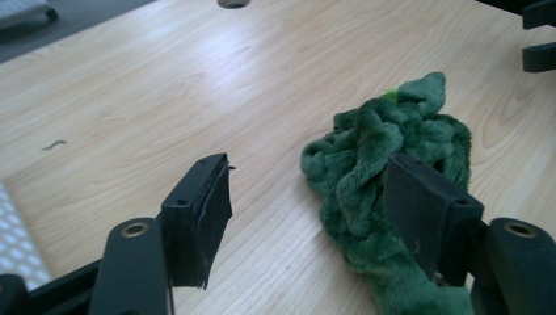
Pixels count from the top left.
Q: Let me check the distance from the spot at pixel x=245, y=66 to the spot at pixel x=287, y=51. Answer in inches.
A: 2.2
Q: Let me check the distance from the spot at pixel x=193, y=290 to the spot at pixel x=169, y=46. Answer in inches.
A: 11.4
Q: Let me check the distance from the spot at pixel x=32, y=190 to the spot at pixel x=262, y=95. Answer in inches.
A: 8.8
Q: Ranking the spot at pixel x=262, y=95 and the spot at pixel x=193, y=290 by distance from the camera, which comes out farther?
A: spot at pixel x=262, y=95
